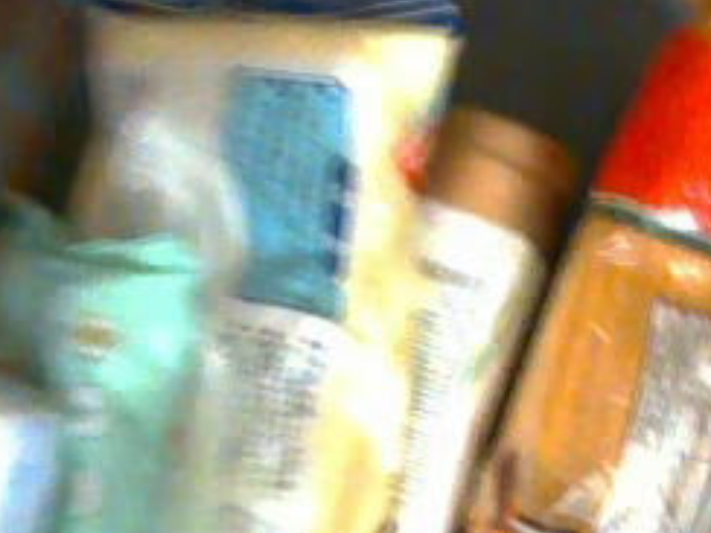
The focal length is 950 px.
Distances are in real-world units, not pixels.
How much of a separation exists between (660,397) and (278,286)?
99 mm

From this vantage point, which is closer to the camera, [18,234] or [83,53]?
[18,234]

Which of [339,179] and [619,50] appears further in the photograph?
[619,50]

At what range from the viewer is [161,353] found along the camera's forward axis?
0.23m

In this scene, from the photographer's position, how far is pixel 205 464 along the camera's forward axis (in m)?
0.23

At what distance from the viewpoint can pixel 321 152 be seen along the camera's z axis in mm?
218

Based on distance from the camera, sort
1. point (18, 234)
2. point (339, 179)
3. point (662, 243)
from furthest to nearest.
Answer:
point (18, 234), point (662, 243), point (339, 179)

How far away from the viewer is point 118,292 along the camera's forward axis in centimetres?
23.6

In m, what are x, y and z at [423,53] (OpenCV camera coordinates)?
(0.016, -0.047, 0.210)

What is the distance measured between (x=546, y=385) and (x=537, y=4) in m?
0.13

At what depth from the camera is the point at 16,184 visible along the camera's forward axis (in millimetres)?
284

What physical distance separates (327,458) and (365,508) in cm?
1.8

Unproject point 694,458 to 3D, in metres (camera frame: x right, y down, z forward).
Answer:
(0.086, 0.049, 0.232)

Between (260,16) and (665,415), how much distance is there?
0.459ft

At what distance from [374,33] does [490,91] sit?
0.09 metres

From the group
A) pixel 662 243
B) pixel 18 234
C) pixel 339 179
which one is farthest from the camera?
pixel 18 234

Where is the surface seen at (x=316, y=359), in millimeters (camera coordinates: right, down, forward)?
(-9, 22, 221)

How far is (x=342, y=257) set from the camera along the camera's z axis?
0.22 m

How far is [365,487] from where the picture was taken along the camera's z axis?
0.752 ft

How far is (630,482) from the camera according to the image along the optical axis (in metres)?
0.23

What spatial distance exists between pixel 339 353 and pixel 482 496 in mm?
56

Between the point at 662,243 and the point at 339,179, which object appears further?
the point at 662,243

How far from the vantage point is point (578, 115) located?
287 mm
